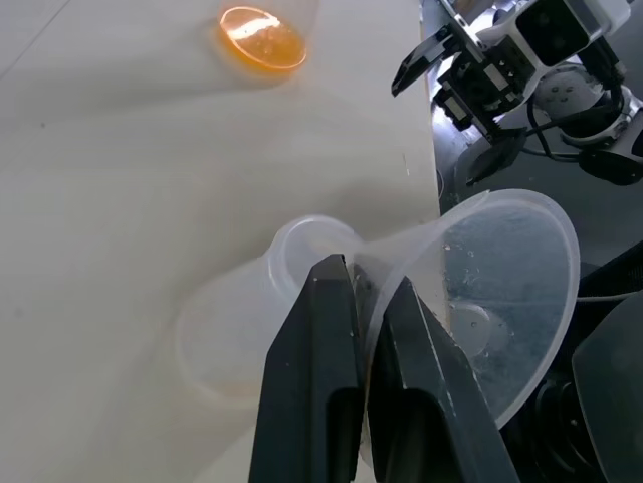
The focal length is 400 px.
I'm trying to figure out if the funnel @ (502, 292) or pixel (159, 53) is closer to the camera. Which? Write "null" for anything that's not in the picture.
the funnel @ (502, 292)

